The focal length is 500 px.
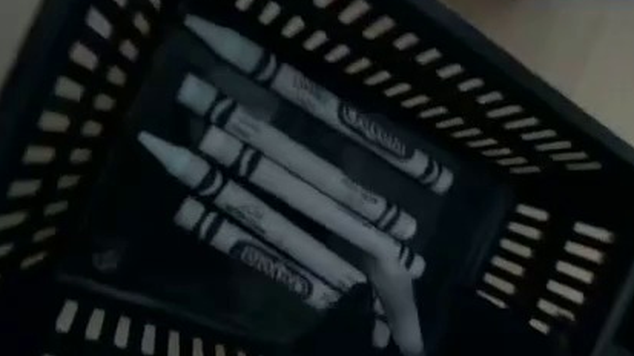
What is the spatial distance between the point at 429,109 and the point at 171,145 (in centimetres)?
7.2

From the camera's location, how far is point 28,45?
0.088 metres

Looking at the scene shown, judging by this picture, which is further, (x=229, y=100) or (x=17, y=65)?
(x=229, y=100)

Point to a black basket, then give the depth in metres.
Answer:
(547, 232), 0.158 metres

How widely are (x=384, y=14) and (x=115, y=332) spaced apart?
103 millimetres

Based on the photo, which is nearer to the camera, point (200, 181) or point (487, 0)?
point (200, 181)

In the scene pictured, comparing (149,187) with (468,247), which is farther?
(468,247)

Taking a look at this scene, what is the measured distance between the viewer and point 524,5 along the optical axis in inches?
6.87

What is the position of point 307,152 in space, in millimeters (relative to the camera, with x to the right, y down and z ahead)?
(-2, -7, 148)

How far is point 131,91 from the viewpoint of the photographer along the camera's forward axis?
0.442 feet

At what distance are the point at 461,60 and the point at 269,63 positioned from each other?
55 millimetres

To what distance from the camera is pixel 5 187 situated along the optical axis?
9.2 cm

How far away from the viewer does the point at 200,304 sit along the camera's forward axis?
150mm

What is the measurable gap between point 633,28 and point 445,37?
13.1 cm

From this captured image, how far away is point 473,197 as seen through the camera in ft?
0.560

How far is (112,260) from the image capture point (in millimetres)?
142

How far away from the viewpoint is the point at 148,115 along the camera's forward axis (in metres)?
0.140

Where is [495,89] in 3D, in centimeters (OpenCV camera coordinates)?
(4.3, -2.1, 12.0)
